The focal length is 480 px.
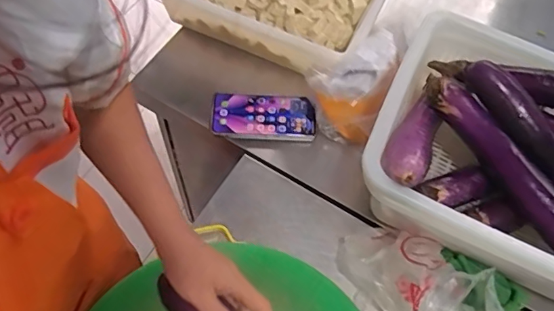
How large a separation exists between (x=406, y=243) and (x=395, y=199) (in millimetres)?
67

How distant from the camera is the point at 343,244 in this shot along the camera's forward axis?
65.3 centimetres

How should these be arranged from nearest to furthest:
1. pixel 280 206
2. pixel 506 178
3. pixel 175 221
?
pixel 175 221 < pixel 506 178 < pixel 280 206

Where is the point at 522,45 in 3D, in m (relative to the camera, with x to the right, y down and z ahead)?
(0.339, -0.152, 0.668)

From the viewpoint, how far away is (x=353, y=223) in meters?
0.677

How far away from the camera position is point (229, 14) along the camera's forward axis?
755 millimetres

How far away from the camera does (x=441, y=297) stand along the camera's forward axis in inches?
21.49

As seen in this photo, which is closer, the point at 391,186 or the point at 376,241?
the point at 391,186

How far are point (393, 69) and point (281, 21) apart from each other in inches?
8.34

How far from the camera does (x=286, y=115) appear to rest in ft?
2.473

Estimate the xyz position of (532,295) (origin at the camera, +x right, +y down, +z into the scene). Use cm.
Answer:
(34.3, 18.7, 64.8)

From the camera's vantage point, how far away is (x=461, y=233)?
543mm

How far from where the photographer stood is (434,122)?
0.649m

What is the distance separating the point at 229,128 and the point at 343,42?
9.89 inches

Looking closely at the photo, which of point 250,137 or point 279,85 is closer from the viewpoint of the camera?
point 250,137

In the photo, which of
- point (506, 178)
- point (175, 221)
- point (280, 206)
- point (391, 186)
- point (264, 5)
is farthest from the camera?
point (264, 5)

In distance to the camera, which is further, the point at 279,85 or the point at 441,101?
the point at 279,85

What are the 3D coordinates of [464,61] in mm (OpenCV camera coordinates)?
(270, -136, 698)

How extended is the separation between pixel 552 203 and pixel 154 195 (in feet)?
1.535

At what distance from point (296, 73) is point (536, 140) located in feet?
1.243

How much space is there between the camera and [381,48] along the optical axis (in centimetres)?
72.2

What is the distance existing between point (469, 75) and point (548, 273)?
0.877ft

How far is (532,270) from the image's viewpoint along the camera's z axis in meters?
0.544
